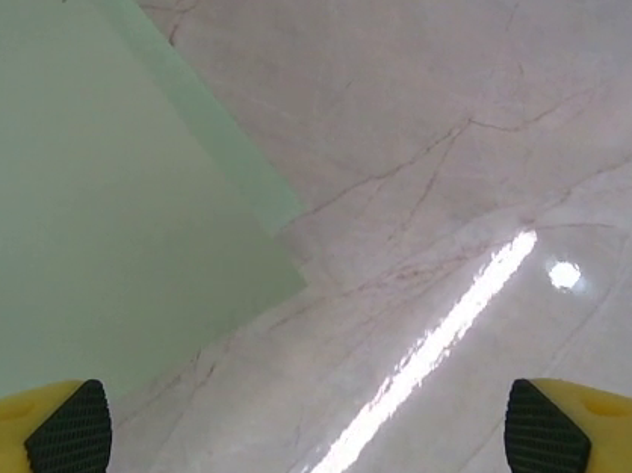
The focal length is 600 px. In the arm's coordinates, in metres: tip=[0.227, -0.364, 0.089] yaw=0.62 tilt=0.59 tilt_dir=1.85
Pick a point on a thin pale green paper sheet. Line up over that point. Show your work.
Thin pale green paper sheet: pixel (244, 165)
Going straight down, the gripper lands at: (247, 341)
Offset right in the image ≈ -0.002 m
Offset up in the image ≈ 0.048 m
Image right, in the arm's axes = (cos(yaw), sin(yaw)) = (cos(0.62), sin(0.62)) = (0.814, 0.581)
Image up, in the arm's axes = (-sin(yaw), cos(yaw)) = (-0.581, 0.814)
Move = offset right * image right + offset up * image up = -0.002 * (0.814, 0.581) + 0.048 * (-0.581, 0.814) = (-0.030, 0.038) m
Target = tip + move = (0.227, -0.364) + (-0.030, 0.038) = (0.197, -0.326) m
Distance to move = sqrt((-0.030)^2 + 0.038^2) = 0.048 m
Lined up before the move (within 0.02 m)? 0.048 >= 0.02, so no
